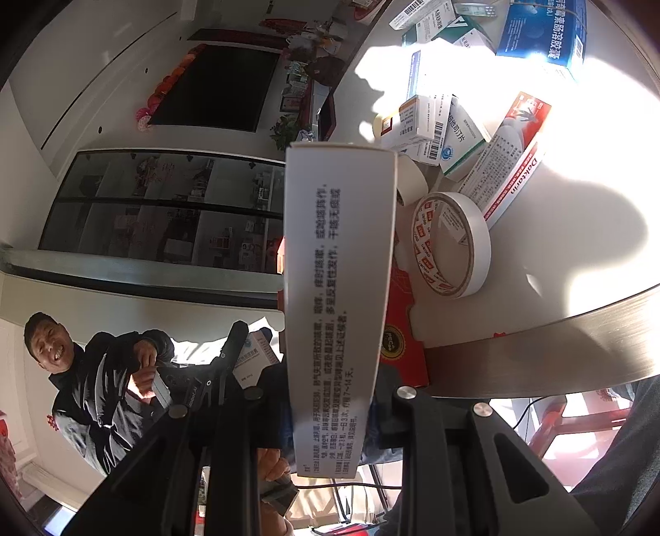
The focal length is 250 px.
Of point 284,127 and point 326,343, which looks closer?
point 326,343

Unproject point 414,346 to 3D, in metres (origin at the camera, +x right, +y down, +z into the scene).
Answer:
(0.083, 0.067, 0.231)

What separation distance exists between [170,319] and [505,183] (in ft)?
3.953

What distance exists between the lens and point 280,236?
1.676 meters

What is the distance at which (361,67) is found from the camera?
1.356 ft

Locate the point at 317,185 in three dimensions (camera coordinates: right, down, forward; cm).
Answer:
(-0.3, -2.2, 5.7)

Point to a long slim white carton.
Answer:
[334, 288]

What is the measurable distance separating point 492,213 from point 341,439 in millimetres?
183

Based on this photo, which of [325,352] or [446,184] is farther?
[446,184]

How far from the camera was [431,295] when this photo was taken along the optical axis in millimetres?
228

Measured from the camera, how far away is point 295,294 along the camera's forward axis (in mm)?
66

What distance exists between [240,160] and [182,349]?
4.574 ft

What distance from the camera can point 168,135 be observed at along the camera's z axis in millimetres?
1644

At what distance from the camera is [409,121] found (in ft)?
0.609

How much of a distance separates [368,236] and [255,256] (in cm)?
161.1

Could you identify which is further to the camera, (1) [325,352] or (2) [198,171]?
(2) [198,171]

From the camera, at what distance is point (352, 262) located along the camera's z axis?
0.205ft

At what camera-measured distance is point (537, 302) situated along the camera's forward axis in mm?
126
